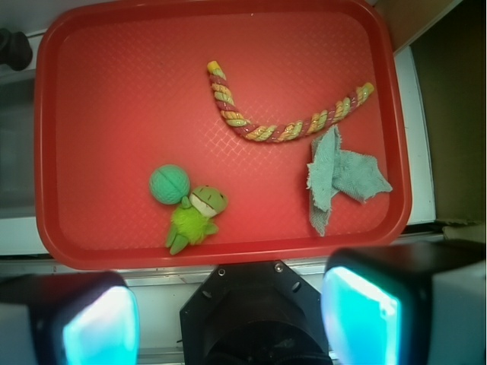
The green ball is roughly 3.8 cm across.
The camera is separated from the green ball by 23.7 cm.
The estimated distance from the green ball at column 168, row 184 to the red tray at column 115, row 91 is 12.7 cm.
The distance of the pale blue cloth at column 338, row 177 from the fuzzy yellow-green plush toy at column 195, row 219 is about 15.2 cm.
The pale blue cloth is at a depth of 25.8 cm.
